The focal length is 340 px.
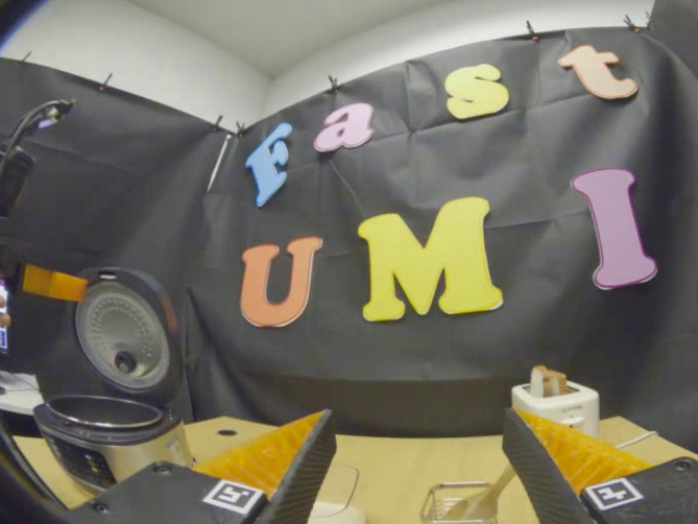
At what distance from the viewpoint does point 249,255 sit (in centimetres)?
123.5

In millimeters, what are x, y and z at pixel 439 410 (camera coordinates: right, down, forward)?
(207, 402, 729)

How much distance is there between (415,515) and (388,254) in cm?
70.8

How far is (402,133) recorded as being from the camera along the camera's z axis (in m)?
1.04

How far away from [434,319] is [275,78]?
2870mm

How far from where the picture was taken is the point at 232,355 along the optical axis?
111.7 cm

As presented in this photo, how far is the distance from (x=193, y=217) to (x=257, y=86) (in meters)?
1.78

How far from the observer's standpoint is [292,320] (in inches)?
40.59

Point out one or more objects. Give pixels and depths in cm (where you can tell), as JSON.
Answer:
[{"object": "wooden table", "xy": [417, 469], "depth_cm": 54.8}, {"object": "white toaster", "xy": [557, 406], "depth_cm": 40.5}, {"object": "cooker", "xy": [110, 425]}, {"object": "wooden spoon", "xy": [483, 500]}]

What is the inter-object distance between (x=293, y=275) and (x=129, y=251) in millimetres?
710

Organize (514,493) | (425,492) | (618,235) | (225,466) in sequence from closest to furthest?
(225,466)
(514,493)
(425,492)
(618,235)

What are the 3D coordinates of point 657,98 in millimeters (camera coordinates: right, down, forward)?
(797, -554, 545)

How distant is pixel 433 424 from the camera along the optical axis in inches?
28.81

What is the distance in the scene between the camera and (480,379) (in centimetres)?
69.3

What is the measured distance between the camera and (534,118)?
79.1 cm

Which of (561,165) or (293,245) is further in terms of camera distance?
(293,245)

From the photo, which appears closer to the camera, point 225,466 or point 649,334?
point 225,466

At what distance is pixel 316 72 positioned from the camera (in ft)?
7.62
